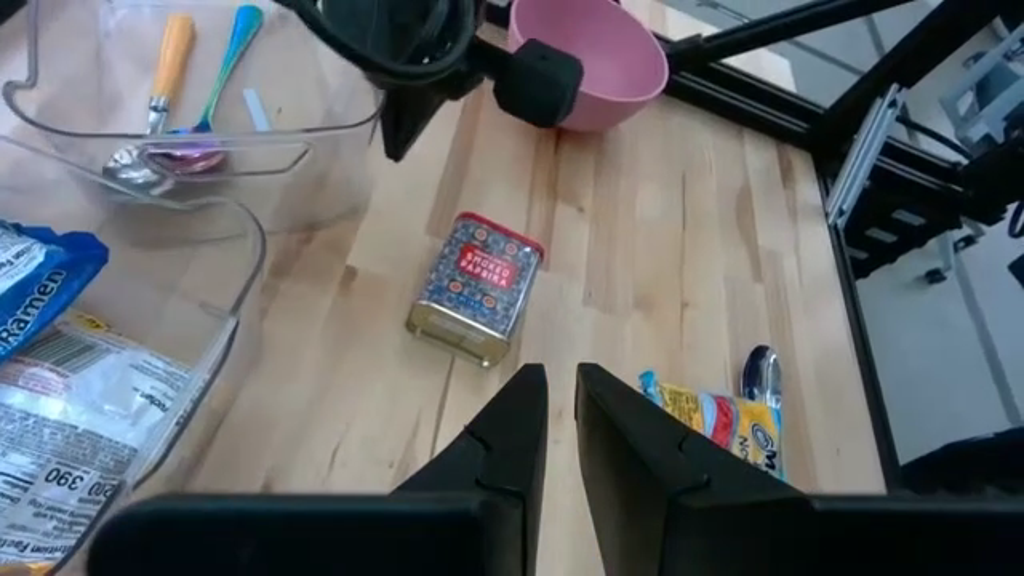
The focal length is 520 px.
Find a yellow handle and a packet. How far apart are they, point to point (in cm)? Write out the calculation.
Yellow handle: at (180, 32), depth ≈ 39.8 cm
Packet: at (741, 423), depth ≈ 35.1 cm
Gap across the image ≈ 50.6 cm
Depth gap = 39.8 - 35.1 = 4.7 cm
Distance = √(gap across the image² + depth gap²) = √(50.6² + 4.7²) = 50.8 cm
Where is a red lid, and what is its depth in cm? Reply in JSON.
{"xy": [492, 224], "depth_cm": 34.9}
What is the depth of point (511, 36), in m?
0.436
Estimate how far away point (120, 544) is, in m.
0.035
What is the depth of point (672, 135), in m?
0.543
